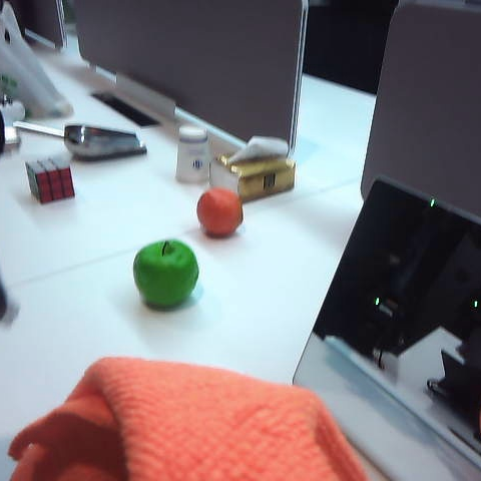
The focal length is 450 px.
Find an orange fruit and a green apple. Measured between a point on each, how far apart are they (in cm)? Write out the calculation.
Orange fruit: pixel (219, 212), depth ≈ 69.5 cm
Green apple: pixel (164, 266), depth ≈ 53.9 cm
Difference across the image ≈ 8.7 cm
Depth difference = 69.5 - 53.9 = 15.6 cm
Total distance = sqrt(difference across the image^2 + depth difference^2) = sqrt(8.7^2 + 15.6^2) = 17.9 cm
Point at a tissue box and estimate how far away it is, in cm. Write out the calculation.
Pixel: (265, 175)
Opposite edges: (209, 177), (294, 179)
Span in pixels = sqrt((294 - 209)^2 + (179 - 177)^2) = 85 px
True span ≈ 16.2 cm
Depth = focal length * true span / span in pixels = 450 * 16.2 / 85 = 85.8 cm
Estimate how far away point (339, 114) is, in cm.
139.3
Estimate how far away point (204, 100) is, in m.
1.14
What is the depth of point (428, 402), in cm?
37.3
